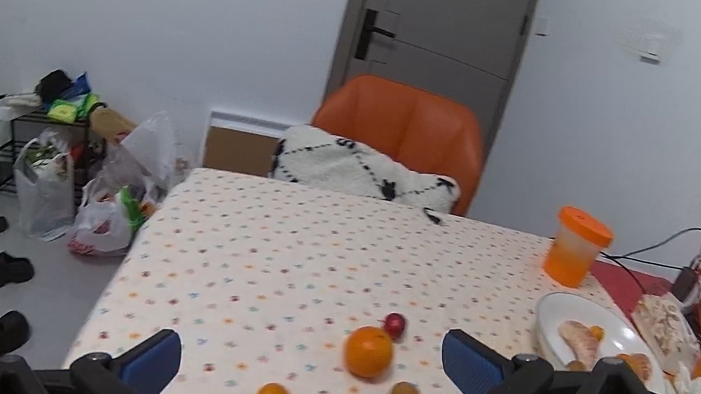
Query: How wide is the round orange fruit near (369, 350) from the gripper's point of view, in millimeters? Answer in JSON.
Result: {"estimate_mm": 38}
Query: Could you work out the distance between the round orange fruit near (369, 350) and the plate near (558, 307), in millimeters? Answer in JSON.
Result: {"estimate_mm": 289}
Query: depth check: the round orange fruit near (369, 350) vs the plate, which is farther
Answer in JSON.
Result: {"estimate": "plate"}
